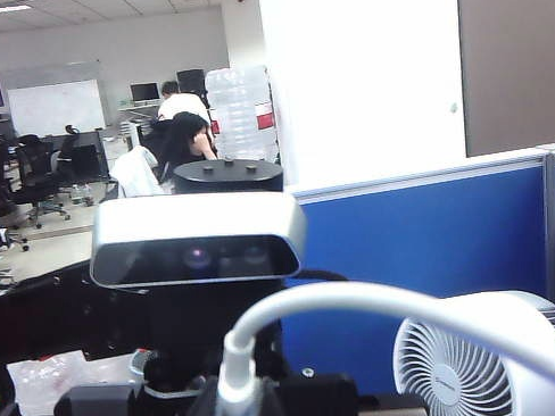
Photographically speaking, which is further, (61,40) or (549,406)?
(61,40)

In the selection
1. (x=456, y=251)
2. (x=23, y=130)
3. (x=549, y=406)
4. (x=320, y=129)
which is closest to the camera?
(x=549, y=406)

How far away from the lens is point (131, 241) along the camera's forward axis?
0.176 meters

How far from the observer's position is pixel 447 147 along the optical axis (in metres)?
2.119

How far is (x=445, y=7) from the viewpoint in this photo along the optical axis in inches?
81.54

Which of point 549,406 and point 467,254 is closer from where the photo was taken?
point 549,406

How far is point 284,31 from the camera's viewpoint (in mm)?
1963

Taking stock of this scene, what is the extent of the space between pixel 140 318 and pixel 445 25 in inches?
82.74

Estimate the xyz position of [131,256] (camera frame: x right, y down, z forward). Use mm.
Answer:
(-51, 17, 182)

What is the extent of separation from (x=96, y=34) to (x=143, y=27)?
1.777 ft

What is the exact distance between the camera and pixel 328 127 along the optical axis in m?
2.028

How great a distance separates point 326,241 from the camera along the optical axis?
720 mm

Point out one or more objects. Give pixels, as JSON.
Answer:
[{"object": "thin white Type-C charging cable", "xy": [372, 308]}]

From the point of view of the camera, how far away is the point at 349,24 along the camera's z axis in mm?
2010

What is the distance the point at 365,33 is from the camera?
202.6 cm

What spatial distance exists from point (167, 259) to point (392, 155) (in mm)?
1983

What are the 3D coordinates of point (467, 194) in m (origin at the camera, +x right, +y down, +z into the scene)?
(0.273, -0.019, 0.737)

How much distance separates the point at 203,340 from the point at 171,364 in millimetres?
17
